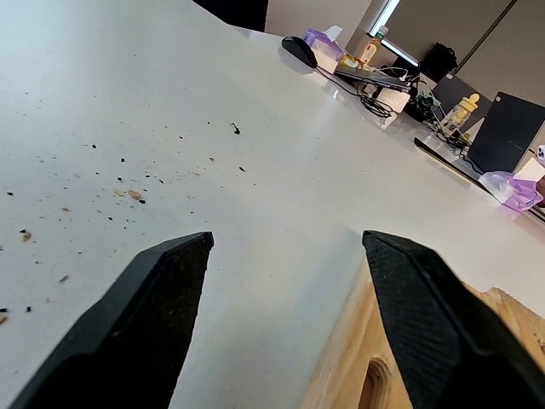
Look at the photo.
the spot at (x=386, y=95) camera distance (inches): 33.4
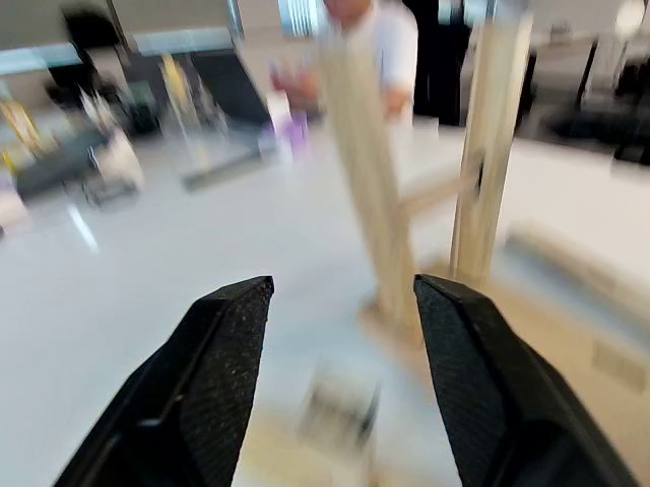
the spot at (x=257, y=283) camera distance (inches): 3.6
